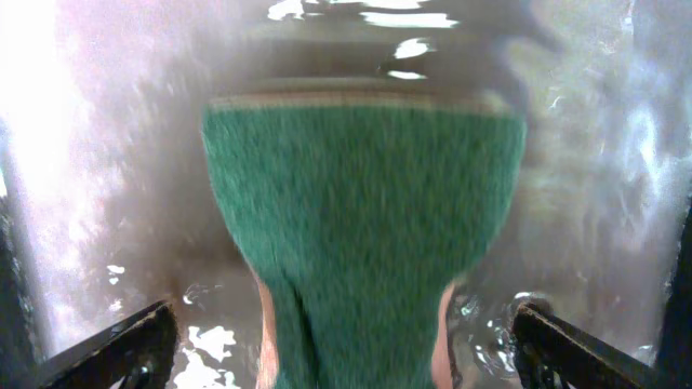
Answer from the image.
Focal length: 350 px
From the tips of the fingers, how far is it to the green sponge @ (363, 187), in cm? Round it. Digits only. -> 5
